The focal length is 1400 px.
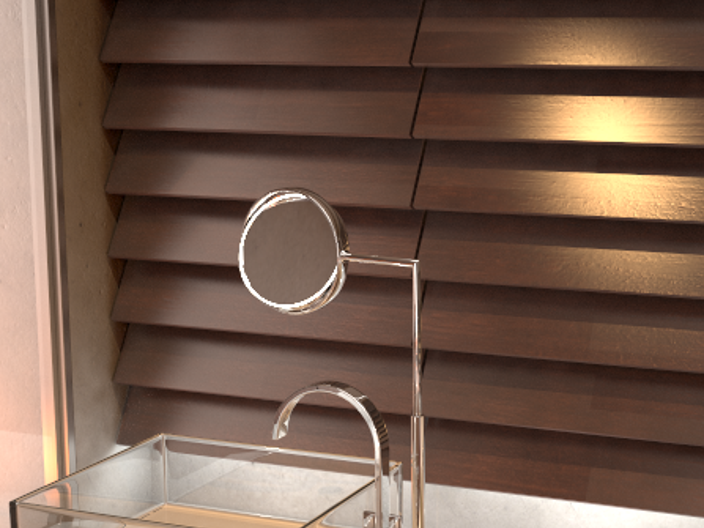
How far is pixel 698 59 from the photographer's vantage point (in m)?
3.32

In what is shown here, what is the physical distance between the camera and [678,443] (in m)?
3.50

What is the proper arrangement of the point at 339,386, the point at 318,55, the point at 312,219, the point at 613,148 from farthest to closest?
the point at 318,55 → the point at 613,148 → the point at 312,219 → the point at 339,386

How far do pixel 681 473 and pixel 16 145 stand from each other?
1.97 metres

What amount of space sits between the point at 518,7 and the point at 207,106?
96 centimetres

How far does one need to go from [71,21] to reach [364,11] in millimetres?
837

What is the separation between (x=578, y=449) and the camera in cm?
369

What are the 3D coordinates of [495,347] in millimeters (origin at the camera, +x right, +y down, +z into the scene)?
(379, 221, 3687)

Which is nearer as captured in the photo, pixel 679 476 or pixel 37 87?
pixel 679 476

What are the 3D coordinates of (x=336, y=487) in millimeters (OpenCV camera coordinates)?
(-21, 326, 2060)

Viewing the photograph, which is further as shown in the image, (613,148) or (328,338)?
(328,338)

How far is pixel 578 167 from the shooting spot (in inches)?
140

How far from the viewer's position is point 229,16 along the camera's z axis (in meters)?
3.98

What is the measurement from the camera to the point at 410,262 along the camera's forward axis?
1.92 metres

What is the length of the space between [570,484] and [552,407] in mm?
211

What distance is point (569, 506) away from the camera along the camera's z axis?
3.85 metres

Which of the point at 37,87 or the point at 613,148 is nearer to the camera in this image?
the point at 613,148

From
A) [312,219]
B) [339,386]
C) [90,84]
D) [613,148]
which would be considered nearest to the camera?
[339,386]

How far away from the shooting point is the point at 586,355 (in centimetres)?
357

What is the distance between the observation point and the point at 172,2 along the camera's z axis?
4.08 metres

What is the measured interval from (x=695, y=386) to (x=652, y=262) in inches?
13.5

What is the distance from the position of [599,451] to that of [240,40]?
1496mm

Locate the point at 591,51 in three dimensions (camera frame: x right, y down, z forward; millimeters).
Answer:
(598, -534, 3453)
